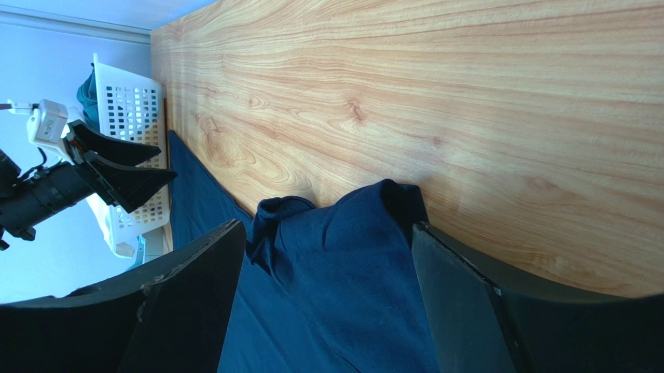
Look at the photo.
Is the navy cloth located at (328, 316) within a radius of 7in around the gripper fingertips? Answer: yep
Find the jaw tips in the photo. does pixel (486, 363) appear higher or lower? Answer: lower
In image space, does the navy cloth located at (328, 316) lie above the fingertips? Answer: nope
